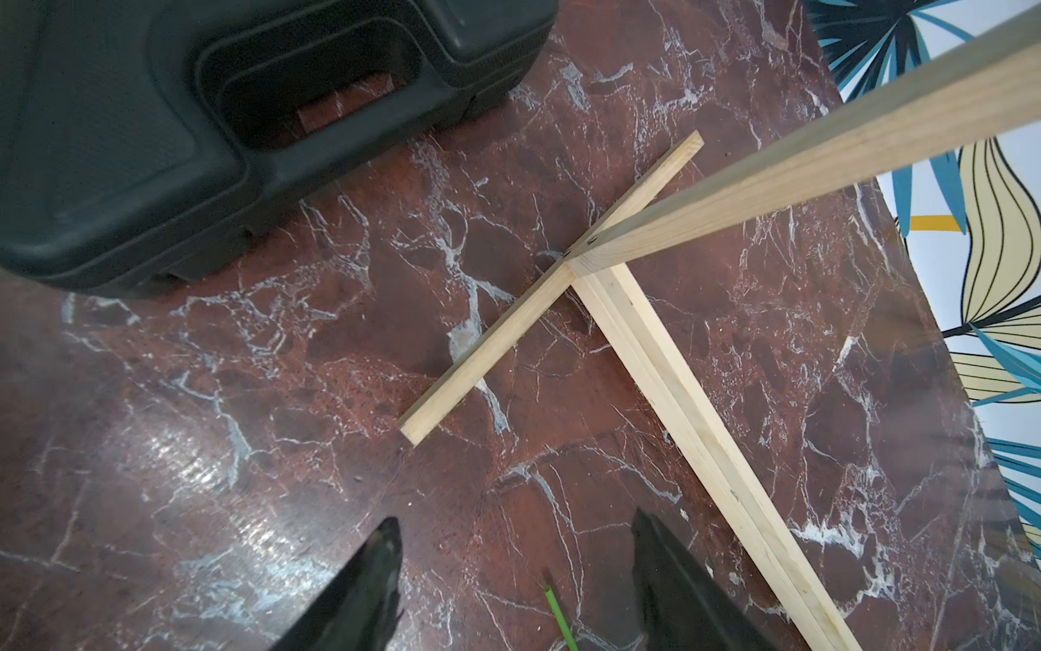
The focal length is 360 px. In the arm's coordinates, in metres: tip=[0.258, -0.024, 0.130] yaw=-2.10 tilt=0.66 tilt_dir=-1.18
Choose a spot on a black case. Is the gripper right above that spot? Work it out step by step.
Black case: at (139, 191)
Going straight down, the gripper lands at: (433, 436)
Gap right in the picture ≈ -0.102 m
Gap up in the picture ≈ 0.091 m
Picture right, in the arm's axes = (cos(yaw), sin(yaw)) = (cos(-2.10), sin(-2.10)) = (-0.505, -0.863)
Picture up, in the arm's axes = (-sin(yaw), cos(yaw)) = (0.863, -0.505)
Move = gap right × picture right + gap up × picture up = -0.102 × (-0.505, -0.863) + 0.091 × (0.863, -0.505) = (0.130, 0.042) m
Goal = tip + move = (0.258, -0.024) + (0.130, 0.042) = (0.388, 0.018) m
Distance to move = √(0.130² + 0.042²) = 0.137 m
Lined up (within 0.02 m)? 0.137 ≥ 0.02, so no
